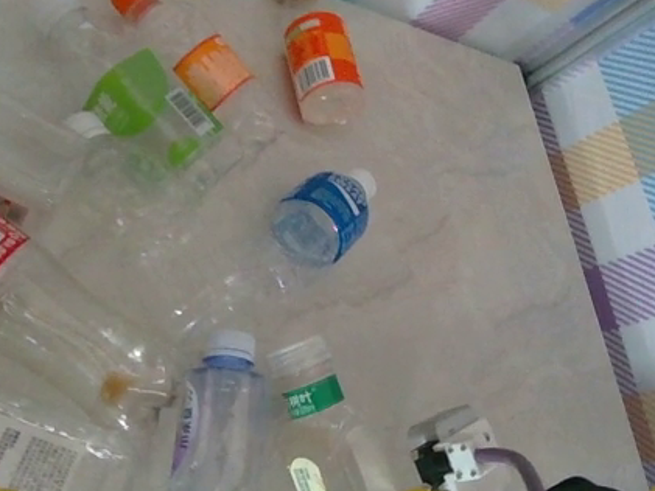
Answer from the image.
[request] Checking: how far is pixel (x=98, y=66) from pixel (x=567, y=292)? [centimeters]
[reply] 57.1
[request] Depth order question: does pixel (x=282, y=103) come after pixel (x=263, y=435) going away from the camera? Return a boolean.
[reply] True
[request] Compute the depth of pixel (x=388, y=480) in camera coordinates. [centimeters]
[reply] 46.3
